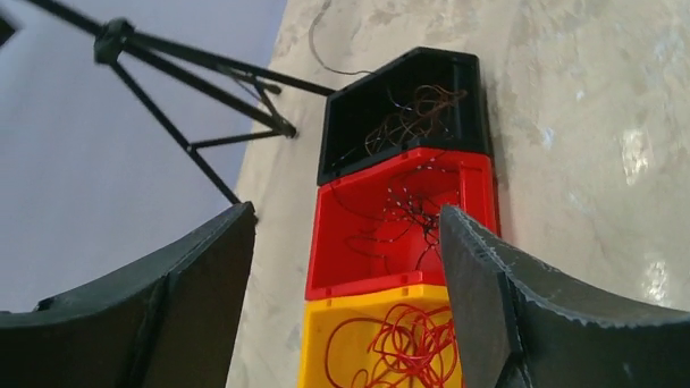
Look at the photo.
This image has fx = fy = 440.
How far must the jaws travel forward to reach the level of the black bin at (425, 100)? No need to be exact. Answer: 29 centimetres
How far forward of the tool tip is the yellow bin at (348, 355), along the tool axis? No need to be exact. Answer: 5 centimetres
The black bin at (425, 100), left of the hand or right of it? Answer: Right
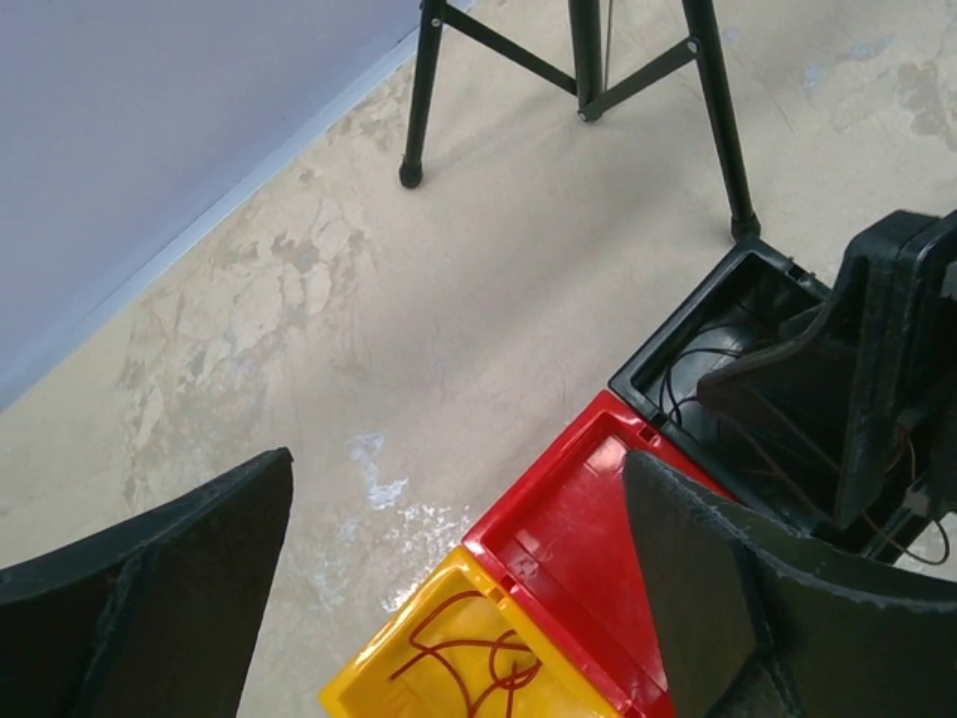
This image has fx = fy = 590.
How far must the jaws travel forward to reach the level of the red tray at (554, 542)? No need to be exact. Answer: 9 centimetres
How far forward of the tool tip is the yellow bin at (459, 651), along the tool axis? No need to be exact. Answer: 3 centimetres
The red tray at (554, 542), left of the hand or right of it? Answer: Right
